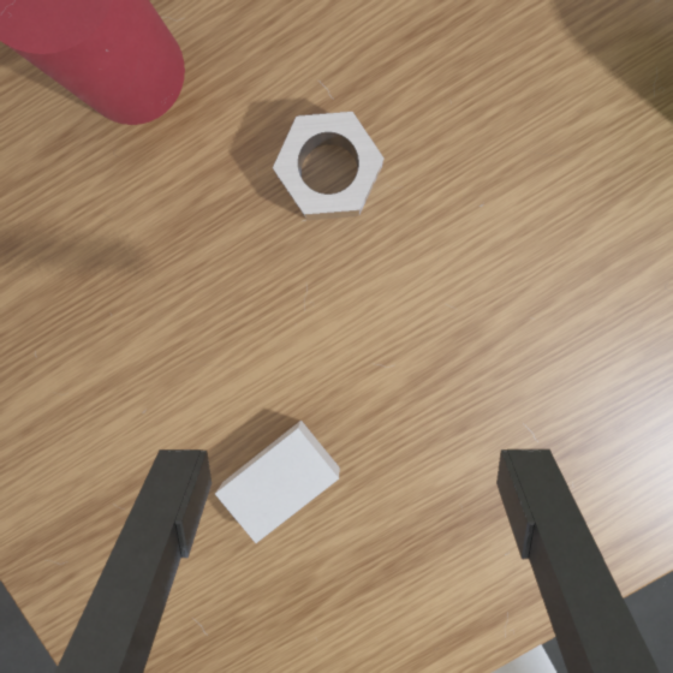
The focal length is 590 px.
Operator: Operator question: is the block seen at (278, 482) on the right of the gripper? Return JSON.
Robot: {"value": false}
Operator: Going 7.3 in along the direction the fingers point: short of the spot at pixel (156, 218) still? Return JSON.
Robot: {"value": false}
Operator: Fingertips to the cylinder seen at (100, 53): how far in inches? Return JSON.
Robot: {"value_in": 6.1}
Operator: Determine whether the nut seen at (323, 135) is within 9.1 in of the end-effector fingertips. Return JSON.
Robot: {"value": true}
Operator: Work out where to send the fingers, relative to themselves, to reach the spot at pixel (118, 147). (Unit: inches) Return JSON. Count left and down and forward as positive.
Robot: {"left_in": 4.0, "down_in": -2.0, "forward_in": 5.9}
